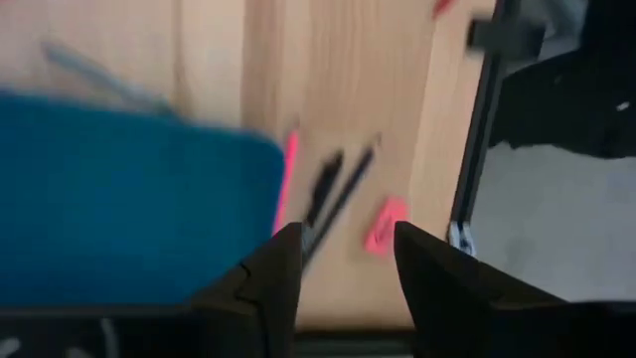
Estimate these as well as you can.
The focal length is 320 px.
(1) To bring the pink eraser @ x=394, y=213 within the gripper's grasp, should the gripper travel toward the camera image's right side?
Solution: yes
(2) Quick one, camera's view: which side of the pink eraser is closer to the gripper, right or left?
Solution: left
